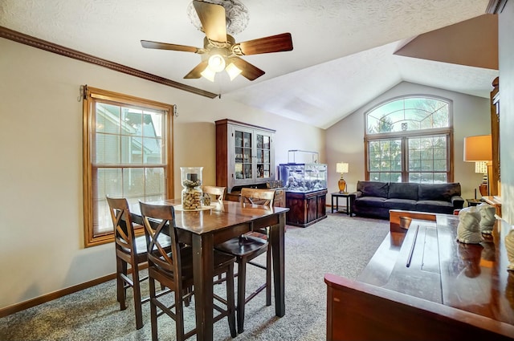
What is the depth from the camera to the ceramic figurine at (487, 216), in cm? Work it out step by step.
Opposite edges: (484, 202), (488, 234)
Real span across the line of sight ≈ 21.6 cm
Apparent span = √((488 - 484)² + (234 - 202)²) = 32 px
Focal length ≈ 240 px
Depth = focal length · real span / apparent span = 240 · 21.6 / 32 = 162.0 cm
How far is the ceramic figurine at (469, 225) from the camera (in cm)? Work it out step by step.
Opposite edges: (469, 206), (469, 244)
Real span across the line of sight ≈ 22.6 cm
Apparent span = 244 - 206 = 38 px
Depth = focal length · real span / apparent span = 240 · 22.6 / 38 = 142.7 cm
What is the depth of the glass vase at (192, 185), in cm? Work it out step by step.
Opposite edges: (191, 166), (191, 209)
Real span across the line of sight ≈ 38.7 cm
Apparent span = 209 - 166 = 43 px
Depth = focal length · real span / apparent span = 240 · 38.7 / 43 = 216.0 cm
